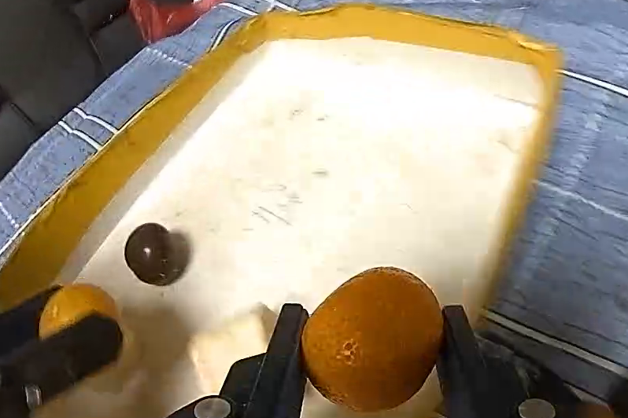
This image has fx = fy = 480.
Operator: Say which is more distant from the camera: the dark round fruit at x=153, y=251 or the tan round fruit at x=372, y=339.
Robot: The dark round fruit sits farther back.
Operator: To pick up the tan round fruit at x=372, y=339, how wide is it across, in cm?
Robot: I'd say 3 cm.
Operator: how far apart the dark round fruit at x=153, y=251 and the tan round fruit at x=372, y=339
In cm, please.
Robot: About 13 cm, straight-line.
